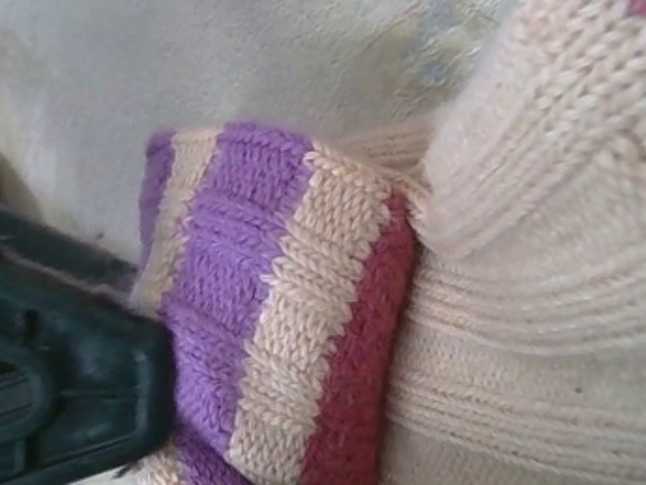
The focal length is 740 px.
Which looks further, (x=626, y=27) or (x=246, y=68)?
(x=246, y=68)

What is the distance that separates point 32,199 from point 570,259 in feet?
0.509

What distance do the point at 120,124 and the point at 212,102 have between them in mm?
34

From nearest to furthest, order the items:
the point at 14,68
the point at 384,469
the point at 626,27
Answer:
the point at 626,27
the point at 384,469
the point at 14,68

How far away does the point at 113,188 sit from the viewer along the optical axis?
0.156 meters

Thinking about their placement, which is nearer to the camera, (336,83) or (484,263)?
(484,263)

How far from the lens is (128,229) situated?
151 millimetres

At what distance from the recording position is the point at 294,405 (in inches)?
3.22

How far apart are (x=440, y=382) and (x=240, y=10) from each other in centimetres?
7.2

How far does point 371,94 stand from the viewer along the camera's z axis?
10.2 cm

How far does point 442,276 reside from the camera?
8.5cm

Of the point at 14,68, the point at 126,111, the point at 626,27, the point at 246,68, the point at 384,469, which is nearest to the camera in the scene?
the point at 626,27

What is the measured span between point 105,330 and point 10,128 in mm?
149

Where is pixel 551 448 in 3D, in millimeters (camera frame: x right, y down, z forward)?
(23, 21, 77)

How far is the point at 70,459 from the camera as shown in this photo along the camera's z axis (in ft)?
0.253

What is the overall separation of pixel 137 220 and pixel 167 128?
2.0 cm

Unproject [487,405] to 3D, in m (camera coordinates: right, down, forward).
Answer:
(0.018, 0.018, 0.082)

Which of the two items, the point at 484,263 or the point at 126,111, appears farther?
the point at 126,111

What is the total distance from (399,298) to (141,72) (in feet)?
0.284

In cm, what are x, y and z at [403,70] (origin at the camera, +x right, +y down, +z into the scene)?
(1.0, -2.2, 9.9)

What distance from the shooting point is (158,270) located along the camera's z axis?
92mm

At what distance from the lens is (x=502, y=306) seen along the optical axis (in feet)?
0.261

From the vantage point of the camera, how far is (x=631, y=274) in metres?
0.068
